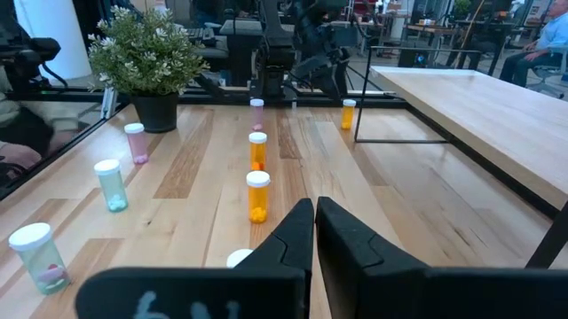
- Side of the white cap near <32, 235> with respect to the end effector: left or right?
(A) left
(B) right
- A
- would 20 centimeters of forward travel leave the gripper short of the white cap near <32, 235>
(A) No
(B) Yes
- A
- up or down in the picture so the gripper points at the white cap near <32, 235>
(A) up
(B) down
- B
